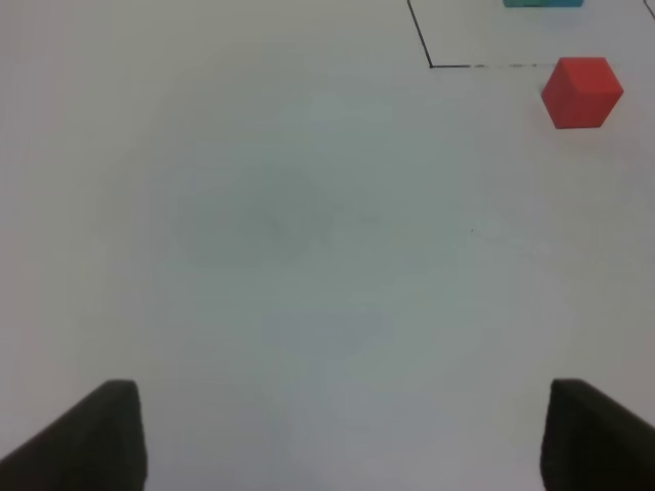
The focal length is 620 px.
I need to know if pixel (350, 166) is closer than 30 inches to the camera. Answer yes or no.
Yes.
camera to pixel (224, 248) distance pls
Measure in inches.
16.1
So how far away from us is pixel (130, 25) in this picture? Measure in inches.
20.7
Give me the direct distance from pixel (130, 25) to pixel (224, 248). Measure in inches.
9.5
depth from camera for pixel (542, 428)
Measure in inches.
14.2
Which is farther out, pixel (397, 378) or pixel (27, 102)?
pixel (27, 102)
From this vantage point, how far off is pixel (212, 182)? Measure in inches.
17.3
